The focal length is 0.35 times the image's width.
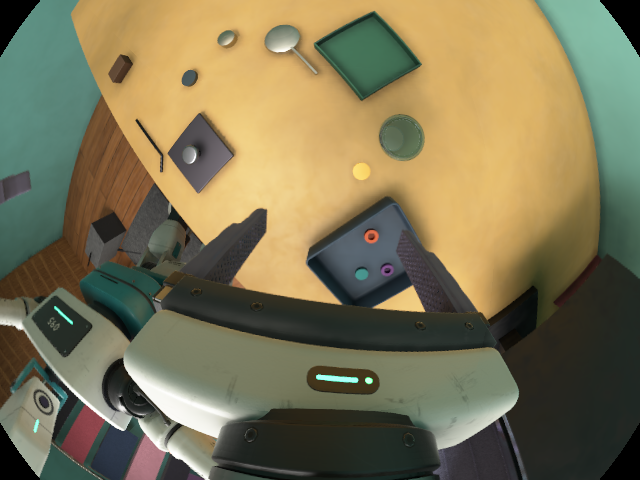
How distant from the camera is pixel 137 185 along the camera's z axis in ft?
4.038

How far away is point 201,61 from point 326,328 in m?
0.420

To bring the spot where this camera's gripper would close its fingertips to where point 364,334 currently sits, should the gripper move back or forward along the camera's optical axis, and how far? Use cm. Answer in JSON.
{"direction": "back", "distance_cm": 14.2}

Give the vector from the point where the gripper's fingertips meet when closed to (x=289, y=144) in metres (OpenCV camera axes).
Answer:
(-0.058, -0.132, 0.097)

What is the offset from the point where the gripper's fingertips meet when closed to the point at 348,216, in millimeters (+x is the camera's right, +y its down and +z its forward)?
(32, -28, 138)

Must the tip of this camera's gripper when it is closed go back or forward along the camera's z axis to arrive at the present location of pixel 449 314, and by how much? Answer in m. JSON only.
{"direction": "back", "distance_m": 0.130}

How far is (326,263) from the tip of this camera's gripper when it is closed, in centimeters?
17.3

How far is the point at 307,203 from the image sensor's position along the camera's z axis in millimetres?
341

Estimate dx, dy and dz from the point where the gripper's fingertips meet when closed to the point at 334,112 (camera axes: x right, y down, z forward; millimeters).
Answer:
(8, -174, 74)

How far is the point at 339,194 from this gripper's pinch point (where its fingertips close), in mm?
140

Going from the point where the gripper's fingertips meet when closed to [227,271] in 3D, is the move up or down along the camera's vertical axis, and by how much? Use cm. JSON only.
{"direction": "down", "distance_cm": 2.8}

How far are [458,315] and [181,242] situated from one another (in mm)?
938

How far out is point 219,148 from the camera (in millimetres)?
300

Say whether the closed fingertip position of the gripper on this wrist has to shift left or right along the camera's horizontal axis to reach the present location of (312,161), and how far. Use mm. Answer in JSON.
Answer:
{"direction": "left", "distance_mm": 24}

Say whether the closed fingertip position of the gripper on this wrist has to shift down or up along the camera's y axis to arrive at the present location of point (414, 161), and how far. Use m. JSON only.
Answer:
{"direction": "up", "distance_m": 0.110}

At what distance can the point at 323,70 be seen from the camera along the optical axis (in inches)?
10.05

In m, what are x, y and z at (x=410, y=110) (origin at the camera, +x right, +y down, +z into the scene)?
(0.134, -0.191, 0.270)

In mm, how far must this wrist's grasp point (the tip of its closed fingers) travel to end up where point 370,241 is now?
151

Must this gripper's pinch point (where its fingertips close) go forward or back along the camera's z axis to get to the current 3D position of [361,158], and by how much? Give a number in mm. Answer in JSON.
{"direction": "forward", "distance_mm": 100}

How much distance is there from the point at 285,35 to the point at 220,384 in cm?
37.8
